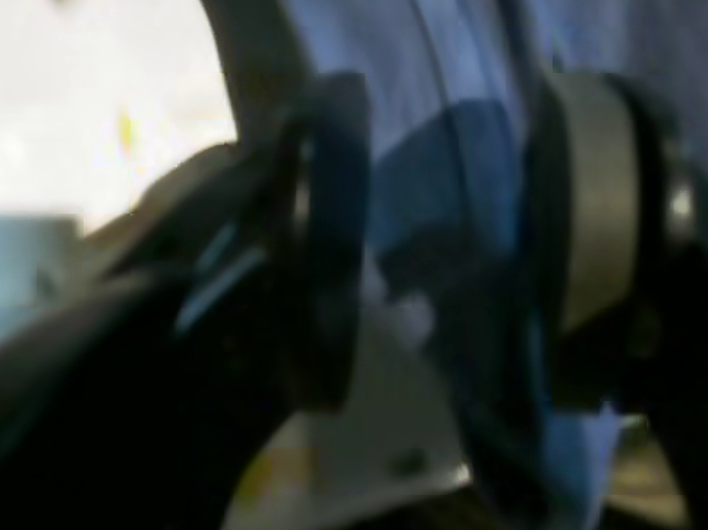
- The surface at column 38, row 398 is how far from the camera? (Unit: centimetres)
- It's 6.9 centimetres away.
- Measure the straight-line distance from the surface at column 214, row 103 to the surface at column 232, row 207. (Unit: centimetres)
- I get 8.4 centimetres.
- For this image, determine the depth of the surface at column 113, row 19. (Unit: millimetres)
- It's roughly 171 millimetres from the lens.
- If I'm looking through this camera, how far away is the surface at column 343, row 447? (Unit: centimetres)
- 16.5 centimetres.
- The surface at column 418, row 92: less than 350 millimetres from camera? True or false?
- True
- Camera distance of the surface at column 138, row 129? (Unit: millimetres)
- About 168 millimetres from the camera.
